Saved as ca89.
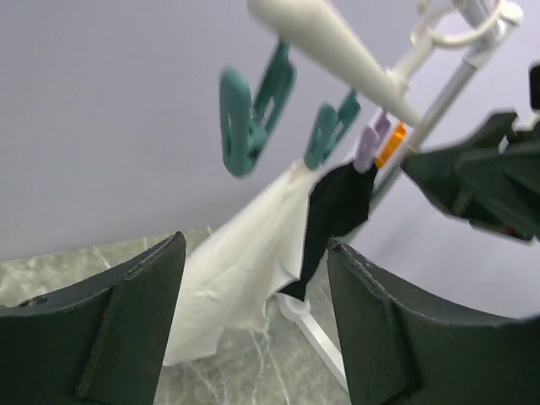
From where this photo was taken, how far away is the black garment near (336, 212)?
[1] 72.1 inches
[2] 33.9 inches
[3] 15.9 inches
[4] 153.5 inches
3
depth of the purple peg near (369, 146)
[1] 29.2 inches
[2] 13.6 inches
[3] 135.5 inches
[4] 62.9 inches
2
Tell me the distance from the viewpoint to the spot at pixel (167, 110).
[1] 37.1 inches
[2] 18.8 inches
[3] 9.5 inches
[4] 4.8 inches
2
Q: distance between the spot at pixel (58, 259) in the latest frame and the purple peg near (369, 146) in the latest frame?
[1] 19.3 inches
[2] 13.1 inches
1
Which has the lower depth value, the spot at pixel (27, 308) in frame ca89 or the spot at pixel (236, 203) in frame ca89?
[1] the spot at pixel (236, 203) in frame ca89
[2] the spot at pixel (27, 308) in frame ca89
2
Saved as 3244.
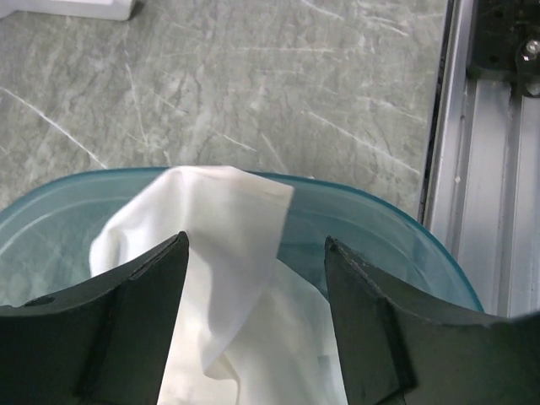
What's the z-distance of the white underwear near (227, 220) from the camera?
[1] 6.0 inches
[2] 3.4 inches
1
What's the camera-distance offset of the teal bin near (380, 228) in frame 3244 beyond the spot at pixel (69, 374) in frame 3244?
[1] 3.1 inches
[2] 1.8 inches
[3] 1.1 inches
1
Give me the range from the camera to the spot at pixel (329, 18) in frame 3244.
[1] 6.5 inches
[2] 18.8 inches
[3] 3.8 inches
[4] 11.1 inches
4
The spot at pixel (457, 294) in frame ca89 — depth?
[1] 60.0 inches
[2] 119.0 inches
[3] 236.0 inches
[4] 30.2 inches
4
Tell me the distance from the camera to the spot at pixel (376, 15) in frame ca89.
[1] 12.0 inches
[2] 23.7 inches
2
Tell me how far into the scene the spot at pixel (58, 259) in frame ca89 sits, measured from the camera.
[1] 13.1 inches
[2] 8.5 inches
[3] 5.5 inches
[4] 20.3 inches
4
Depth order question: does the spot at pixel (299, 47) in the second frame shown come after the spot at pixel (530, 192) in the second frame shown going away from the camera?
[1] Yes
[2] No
1
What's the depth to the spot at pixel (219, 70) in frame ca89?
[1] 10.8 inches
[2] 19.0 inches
2
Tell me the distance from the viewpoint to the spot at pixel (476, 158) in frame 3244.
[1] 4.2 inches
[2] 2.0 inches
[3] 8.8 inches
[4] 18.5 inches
3
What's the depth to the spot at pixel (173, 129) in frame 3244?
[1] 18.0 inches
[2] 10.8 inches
2
